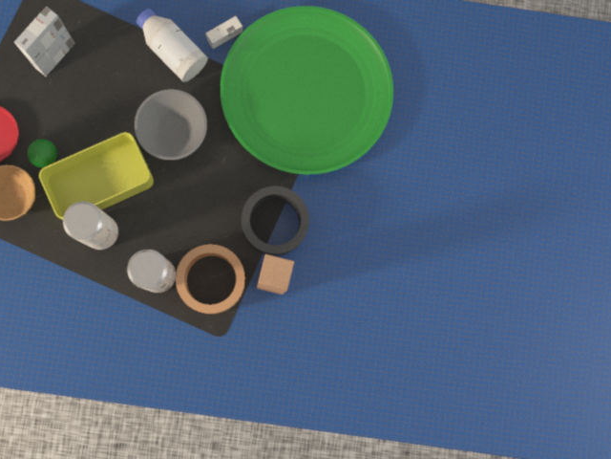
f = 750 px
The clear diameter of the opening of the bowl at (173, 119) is 10.1 centimetres.
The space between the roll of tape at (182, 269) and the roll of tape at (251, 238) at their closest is 2.9 centimetres.
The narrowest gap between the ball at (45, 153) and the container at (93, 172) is 0.7 centimetres.
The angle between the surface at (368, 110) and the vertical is 72°.
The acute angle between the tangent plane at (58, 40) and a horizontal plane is 90°.
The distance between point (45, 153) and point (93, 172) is 7.7 centimetres.
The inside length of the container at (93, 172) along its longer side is 14.6 centimetres.
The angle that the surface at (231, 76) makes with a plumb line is 64°.
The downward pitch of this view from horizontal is 82°.
